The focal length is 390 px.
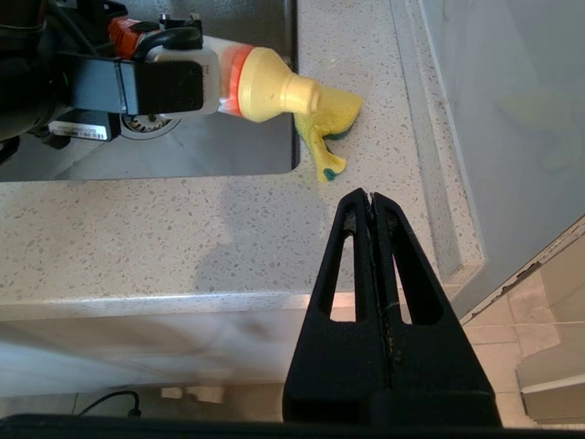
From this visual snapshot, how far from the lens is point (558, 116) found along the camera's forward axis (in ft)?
0.536

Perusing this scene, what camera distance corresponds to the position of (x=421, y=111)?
313mm

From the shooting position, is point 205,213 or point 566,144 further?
point 205,213

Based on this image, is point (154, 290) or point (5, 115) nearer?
point (5, 115)

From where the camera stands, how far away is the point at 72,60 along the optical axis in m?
0.216

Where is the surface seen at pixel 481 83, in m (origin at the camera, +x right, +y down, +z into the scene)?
(0.122, -0.088, 0.238)

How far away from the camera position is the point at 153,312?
31.1 centimetres

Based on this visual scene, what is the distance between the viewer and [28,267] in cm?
30.1

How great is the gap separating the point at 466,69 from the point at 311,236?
16.4cm

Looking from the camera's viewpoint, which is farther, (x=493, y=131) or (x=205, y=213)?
(x=205, y=213)

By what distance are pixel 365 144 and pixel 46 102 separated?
225 millimetres

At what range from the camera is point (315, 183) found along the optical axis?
317 millimetres

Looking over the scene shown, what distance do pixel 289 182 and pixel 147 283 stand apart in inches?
5.14

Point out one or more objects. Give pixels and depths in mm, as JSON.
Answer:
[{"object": "sponge", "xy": [331, 130], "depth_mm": 322}]

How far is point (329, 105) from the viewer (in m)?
0.326

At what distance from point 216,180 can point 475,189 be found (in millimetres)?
199

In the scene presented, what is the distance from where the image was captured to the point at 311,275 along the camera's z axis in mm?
283

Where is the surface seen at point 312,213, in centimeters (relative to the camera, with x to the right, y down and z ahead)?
(1.7, -0.4, 30.4)
